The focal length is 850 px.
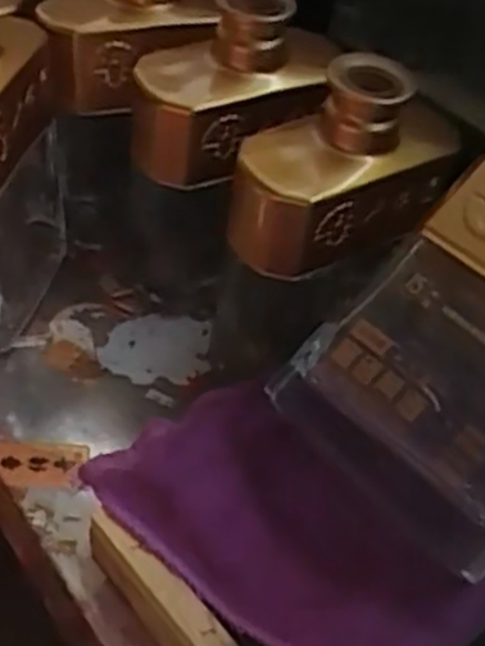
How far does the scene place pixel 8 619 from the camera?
0.734 metres

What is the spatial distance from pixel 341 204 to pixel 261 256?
0.144 feet

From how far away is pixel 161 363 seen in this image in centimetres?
46.7

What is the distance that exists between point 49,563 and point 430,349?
0.190 meters

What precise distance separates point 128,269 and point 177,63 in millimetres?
135

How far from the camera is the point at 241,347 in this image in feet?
1.490

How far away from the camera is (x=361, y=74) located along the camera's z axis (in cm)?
38.0

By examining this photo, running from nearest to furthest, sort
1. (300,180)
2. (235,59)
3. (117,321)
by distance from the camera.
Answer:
1. (300,180)
2. (235,59)
3. (117,321)

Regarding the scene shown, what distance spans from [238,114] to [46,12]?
0.410 ft

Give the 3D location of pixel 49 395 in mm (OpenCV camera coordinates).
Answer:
(-101, 38, 444)

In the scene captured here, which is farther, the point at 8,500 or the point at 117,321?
the point at 117,321

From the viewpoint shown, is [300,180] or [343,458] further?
[300,180]

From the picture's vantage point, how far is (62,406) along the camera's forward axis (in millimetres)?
438

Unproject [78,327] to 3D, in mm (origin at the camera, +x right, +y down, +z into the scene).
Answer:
(-91, 3, 480)

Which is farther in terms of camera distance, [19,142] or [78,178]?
[78,178]

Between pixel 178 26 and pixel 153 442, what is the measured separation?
0.733ft

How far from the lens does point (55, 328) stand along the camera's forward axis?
18.70 inches

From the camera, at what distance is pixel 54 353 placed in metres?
0.464

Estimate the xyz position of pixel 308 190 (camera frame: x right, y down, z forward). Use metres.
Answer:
(0.028, -0.056, 0.372)

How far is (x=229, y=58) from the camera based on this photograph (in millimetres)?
417

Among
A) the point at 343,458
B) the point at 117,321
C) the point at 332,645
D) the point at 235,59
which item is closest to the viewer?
the point at 332,645

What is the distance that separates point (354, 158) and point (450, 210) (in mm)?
56

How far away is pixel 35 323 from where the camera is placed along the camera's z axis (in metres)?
0.475
